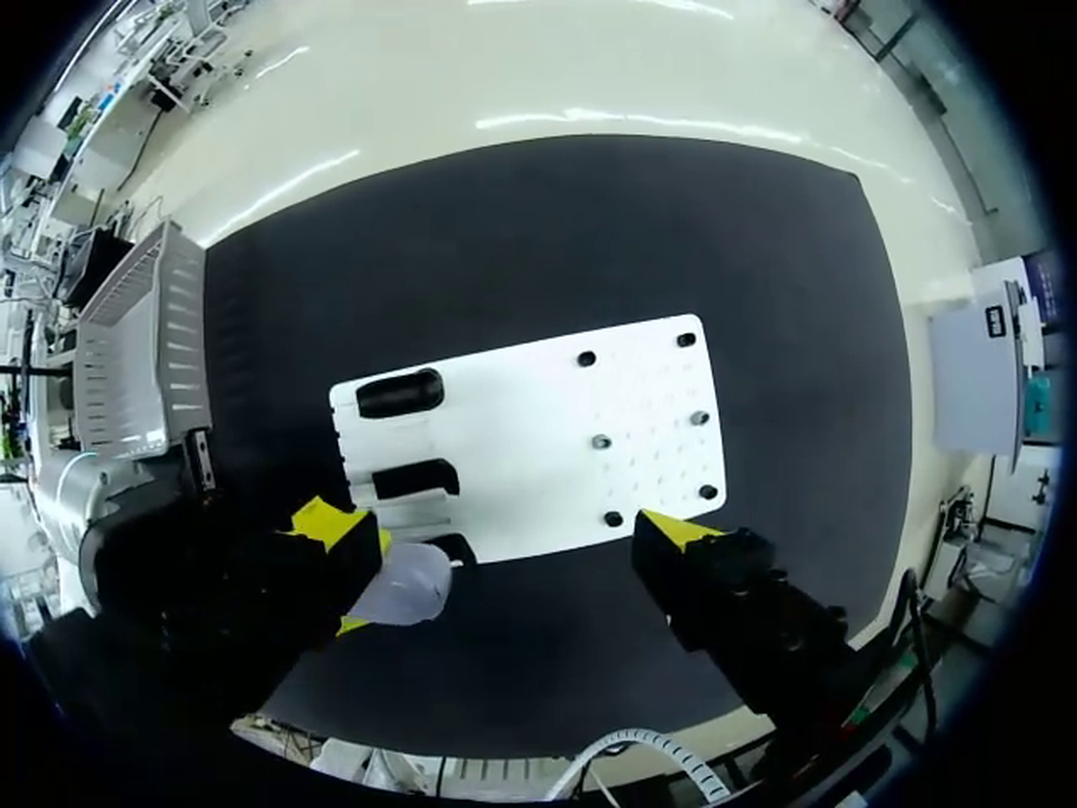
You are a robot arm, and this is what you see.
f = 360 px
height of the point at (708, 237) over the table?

0.0 inches.

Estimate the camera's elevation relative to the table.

10.2 inches.

